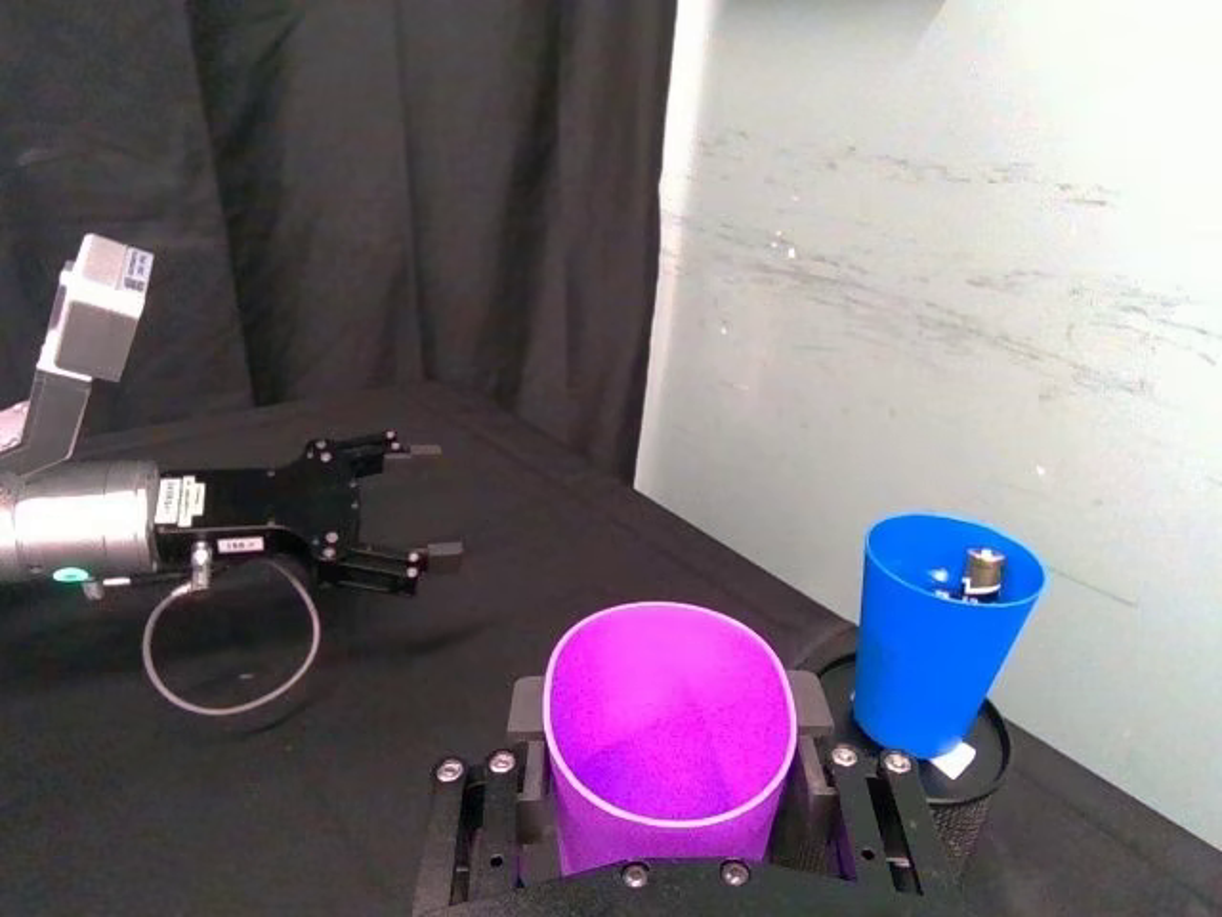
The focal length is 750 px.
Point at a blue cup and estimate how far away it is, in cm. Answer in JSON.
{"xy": [930, 650], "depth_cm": 26.5}
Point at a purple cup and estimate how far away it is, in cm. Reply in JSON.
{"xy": [669, 698], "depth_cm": 16.7}
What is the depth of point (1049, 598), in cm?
71.8
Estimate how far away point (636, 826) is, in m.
0.124
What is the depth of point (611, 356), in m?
0.999
